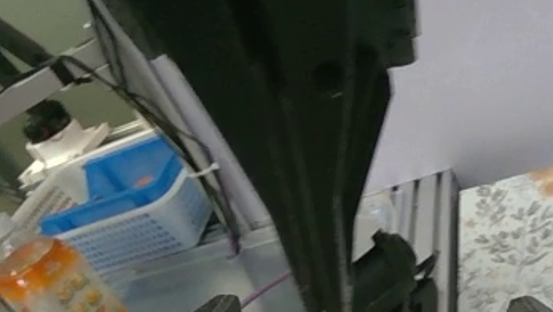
At what distance from the camera does the spot at [62, 222] appear in metres? about 1.00m
hey which is further back, the spot at [426, 311] or the spot at [450, 112] the spot at [450, 112]
What's the distance to the spot at [461, 269] from the camera position in metres? about 0.68m
How far is the spot at [255, 77] from me, looking through this camera in metres? about 0.17m
The spot at [549, 117] vs the spot at [212, 269]: is the first one nearer the camera? (Y/N) Y
Next, the distance between the spot at [426, 311] and the spot at [461, 269]. I need it in metres. about 0.07m
